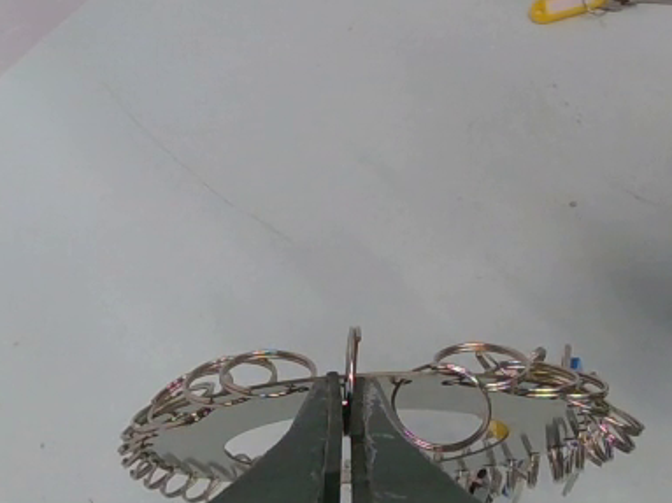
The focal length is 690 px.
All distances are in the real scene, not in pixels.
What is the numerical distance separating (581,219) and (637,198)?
3.3cm

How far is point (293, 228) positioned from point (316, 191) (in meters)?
0.03

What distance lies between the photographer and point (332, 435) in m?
0.11

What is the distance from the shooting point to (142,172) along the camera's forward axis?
512mm

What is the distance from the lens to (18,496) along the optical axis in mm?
420

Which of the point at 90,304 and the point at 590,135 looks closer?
the point at 590,135

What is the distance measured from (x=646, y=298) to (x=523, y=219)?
8.3 cm

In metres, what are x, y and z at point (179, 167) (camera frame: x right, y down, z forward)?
(-0.112, -0.060, 0.503)

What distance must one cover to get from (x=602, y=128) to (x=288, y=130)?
0.21 m

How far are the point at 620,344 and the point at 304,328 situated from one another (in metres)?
0.18

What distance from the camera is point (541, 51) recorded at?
1.488ft

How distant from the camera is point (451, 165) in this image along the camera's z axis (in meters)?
0.43

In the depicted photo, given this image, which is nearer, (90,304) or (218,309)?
(218,309)

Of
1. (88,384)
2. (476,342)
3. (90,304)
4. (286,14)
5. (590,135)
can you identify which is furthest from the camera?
(286,14)

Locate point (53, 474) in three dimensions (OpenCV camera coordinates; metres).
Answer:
(-0.176, 0.139, 0.420)

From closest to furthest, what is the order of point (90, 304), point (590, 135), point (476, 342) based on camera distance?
1. point (476, 342)
2. point (590, 135)
3. point (90, 304)

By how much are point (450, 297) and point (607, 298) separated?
86 millimetres

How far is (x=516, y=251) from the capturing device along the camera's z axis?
395 millimetres

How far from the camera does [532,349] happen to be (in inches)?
14.44

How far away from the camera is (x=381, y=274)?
1.362 feet

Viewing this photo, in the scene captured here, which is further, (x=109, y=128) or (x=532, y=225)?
(x=109, y=128)

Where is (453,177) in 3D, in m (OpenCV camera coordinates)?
(0.073, -0.045, 0.430)

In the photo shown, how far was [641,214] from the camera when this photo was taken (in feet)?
1.25
